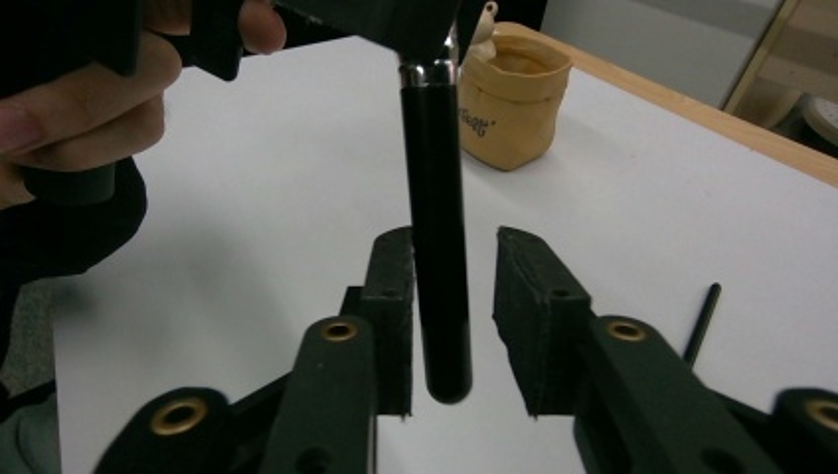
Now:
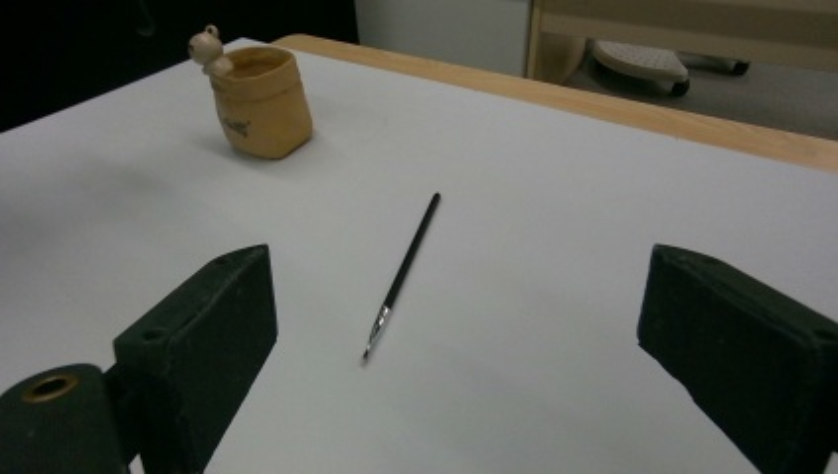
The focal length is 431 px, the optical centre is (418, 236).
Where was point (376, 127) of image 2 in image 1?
[621, 163]
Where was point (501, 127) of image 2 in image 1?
[793, 211]
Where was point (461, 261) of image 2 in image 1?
[757, 402]
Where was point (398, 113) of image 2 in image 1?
[648, 152]
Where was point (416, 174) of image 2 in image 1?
[679, 245]
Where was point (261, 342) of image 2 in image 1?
on the gripper
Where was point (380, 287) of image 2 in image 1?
hidden
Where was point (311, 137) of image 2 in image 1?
[543, 156]
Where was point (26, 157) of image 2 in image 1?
[245, 90]
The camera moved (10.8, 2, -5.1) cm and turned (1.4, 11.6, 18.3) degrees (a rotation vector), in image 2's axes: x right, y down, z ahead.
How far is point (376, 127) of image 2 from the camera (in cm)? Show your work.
Same point in image 1: (621, 163)
Lens distortion: small
Corrected for the turn = (621, 163) rotated by (-1.4, -11.6, -18.3) degrees = (495, 135)
Parallax in x = 495 - 376 = 119 px
Pixels from centre = 495 - 418 = 77 px
Depth = (focal length × move right - pixels from centre × move ahead) / parallax = (431 × 10.8 - 77 × (-5.1)) / 119 = (4654.8 - (-392.7)) / 119 = 5047.5 / 119 = 42.4 cm
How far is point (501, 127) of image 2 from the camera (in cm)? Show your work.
Same point in image 1: (793, 211)
Lens distortion: small
Corrected for the turn = (793, 211) rotated by (-1.4, -11.6, -18.3) degrees = (641, 136)
Parallax in x = 641 - 501 = 140 px
Pixels from centre = 641 - 418 = 223 px
Depth = (focal length × move right - pixels from centre × move ahead) / parallax = (431 × 10.8 - 223 × (-5.1)) / 140 = (4654.8 - (-1137.3)) / 140 = 5792.1 / 140 = 41.4 cm
